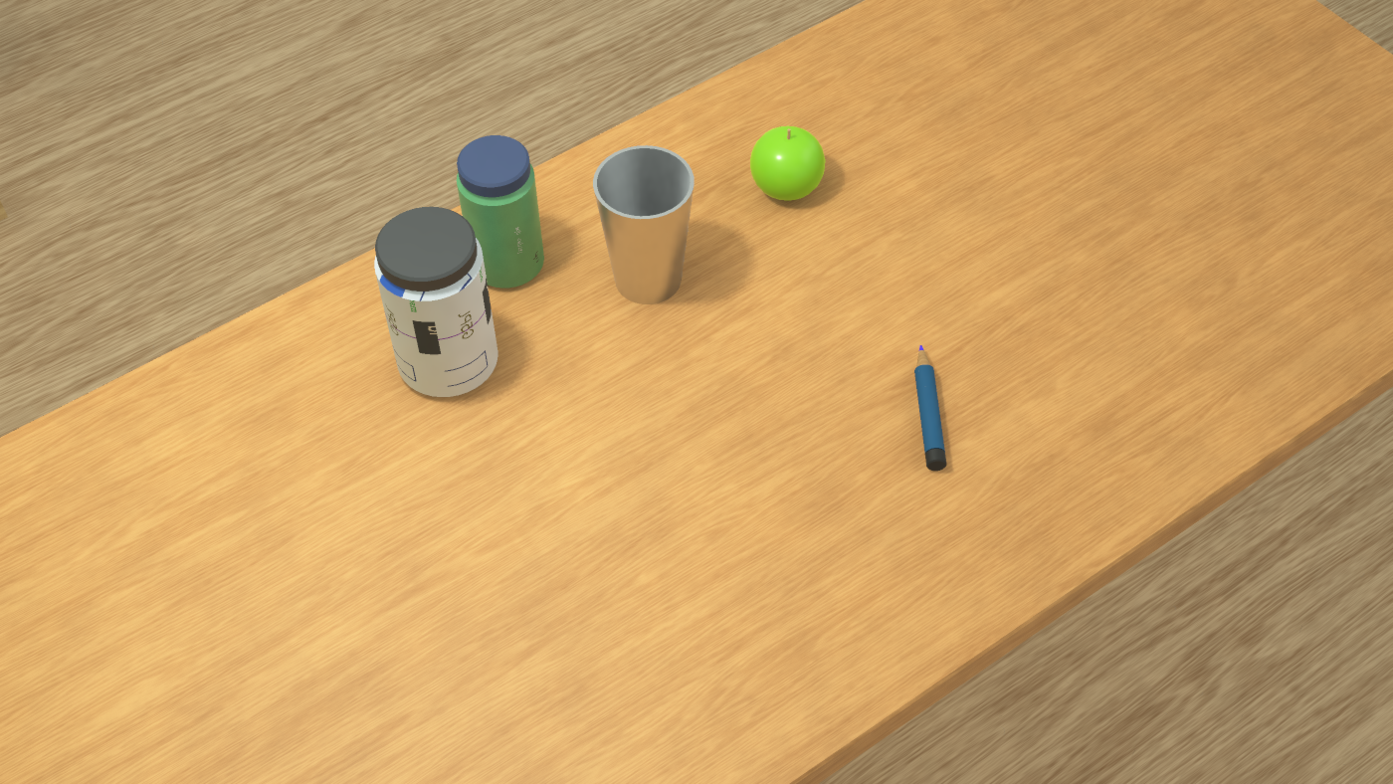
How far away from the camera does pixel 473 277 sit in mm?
1306

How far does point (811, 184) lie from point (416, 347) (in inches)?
14.42

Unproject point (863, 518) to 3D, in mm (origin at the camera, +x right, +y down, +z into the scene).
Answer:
(123, 94, 1322)

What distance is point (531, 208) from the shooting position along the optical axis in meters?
1.40

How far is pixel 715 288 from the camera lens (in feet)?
4.78

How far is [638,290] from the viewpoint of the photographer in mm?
1432

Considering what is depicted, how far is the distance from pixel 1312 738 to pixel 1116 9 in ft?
2.74

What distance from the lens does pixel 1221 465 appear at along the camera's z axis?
1.35 meters

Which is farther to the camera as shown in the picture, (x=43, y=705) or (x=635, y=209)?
(x=635, y=209)

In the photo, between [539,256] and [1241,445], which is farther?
[539,256]

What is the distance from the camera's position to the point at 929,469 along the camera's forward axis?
1.34 m

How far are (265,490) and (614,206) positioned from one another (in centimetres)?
34.9

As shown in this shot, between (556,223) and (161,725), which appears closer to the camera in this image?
(161,725)

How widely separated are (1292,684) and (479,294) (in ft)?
3.70

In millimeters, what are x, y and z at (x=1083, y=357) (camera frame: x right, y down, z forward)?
(305, -27, 1411)

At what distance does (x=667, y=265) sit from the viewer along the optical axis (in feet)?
4.62

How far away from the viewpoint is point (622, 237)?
1377mm
